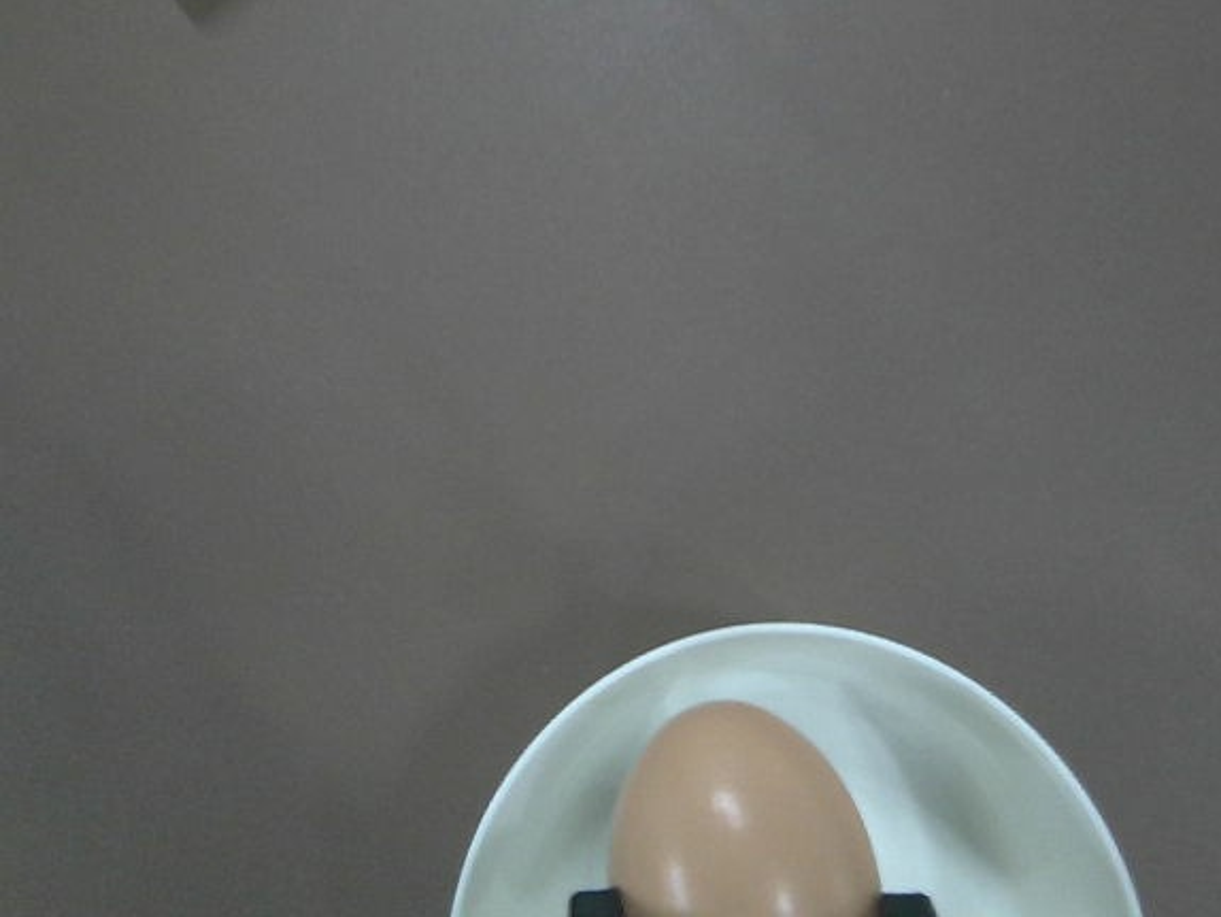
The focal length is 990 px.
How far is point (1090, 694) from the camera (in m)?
0.21
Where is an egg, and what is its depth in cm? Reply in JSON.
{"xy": [739, 822], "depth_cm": 15.3}
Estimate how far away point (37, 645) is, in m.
0.23
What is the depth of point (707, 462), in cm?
22.6
